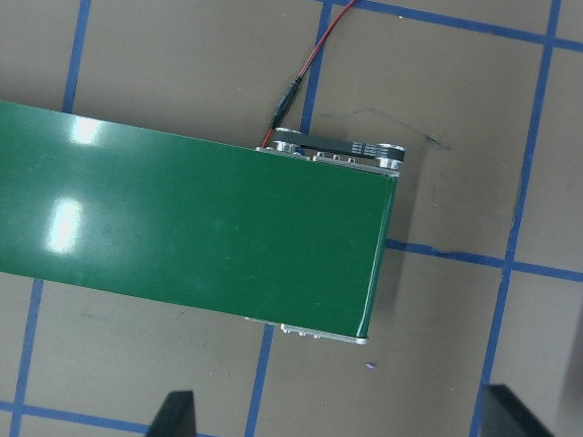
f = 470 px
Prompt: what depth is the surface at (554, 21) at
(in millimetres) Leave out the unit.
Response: 489

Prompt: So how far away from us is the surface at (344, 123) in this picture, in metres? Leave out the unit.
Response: 0.49

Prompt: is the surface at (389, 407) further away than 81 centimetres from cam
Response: nope

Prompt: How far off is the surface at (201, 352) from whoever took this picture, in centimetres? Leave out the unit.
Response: 50

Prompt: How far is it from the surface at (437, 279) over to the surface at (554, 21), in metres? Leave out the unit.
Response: 0.30

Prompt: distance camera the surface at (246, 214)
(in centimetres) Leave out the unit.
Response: 42

